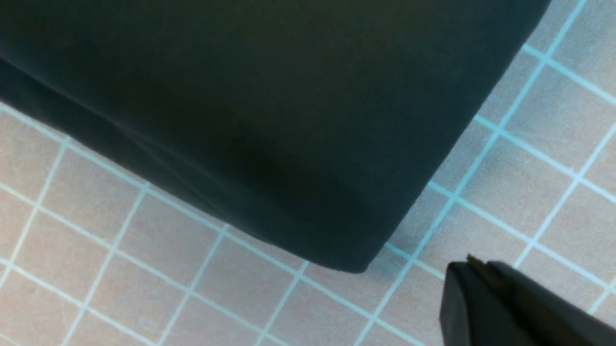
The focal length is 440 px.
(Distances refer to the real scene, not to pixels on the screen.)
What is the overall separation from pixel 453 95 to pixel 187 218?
0.489 ft

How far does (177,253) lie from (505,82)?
0.192m

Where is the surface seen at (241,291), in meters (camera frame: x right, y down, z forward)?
(-0.042, 0.061, 0.241)

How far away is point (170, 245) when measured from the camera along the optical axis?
240 millimetres

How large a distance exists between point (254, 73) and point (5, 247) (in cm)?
18.3

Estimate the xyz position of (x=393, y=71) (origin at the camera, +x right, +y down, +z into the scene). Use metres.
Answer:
(0.032, -0.045, 0.180)

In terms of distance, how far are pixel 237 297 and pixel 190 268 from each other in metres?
0.031

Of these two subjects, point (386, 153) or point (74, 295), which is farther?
point (74, 295)

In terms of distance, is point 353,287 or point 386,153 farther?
point 353,287

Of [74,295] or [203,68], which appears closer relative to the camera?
[203,68]

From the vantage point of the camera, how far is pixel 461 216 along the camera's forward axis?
22.6 cm

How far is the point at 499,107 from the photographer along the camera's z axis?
21.6 centimetres

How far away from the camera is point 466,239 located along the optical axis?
0.748ft

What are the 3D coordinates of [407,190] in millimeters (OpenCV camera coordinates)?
(40, 4, 195)

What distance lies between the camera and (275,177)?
192 millimetres

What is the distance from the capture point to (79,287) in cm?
24.8

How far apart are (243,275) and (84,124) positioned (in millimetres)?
112

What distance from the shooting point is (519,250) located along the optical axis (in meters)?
0.227

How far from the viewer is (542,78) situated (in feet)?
0.698

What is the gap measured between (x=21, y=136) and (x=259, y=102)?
0.144m

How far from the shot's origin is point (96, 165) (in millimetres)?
236
